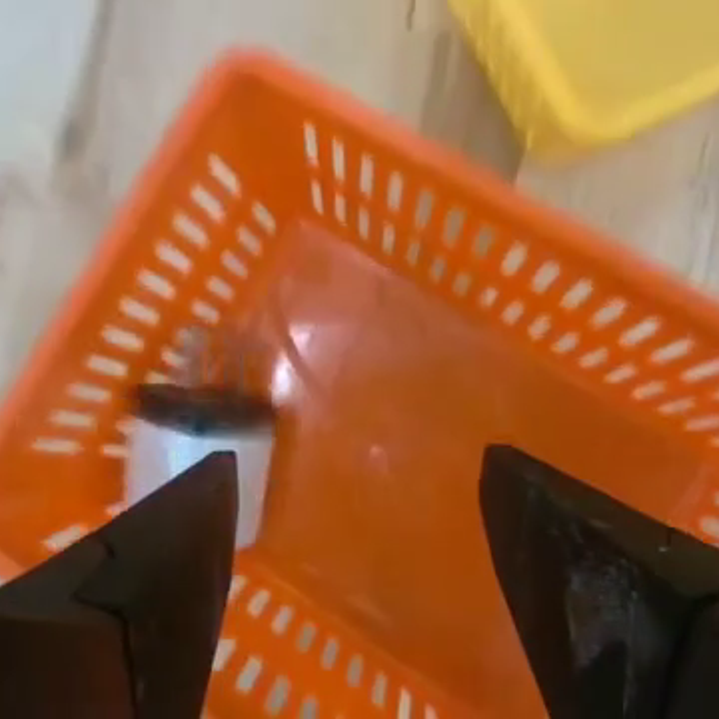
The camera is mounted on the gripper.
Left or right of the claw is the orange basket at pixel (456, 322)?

Right.

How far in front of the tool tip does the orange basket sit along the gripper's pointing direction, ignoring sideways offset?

67mm.

